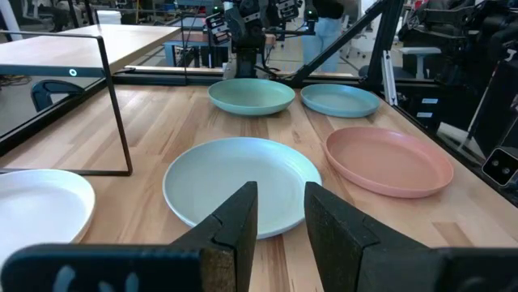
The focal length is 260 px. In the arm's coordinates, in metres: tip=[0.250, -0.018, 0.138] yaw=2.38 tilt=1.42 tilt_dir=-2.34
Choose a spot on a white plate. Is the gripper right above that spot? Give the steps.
White plate: at (211, 170)
Going straight down, the gripper lands: below the image
Offset right in the image ≈ -0.078 m
Offset up in the image ≈ 0.234 m
Image right, in the arm's axes = (cos(yaw), sin(yaw)) = (cos(2.38), sin(2.38)) = (-0.724, 0.690)
Image up, in the arm's axes = (-sin(yaw), cos(yaw)) = (-0.690, -0.724)
Move = offset right × image right + offset up × image up = -0.078 × (-0.724, 0.690) + 0.234 × (-0.690, -0.724) = (-0.105, -0.223) m
New position = tip + move = (0.250, -0.018) + (-0.105, -0.223) = (0.145, -0.241) m
Distance to move = √((-0.105)² + (-0.223)²) = 0.246 m
Lined up (within 0.02 m)? 0.246 ≥ 0.02, so no
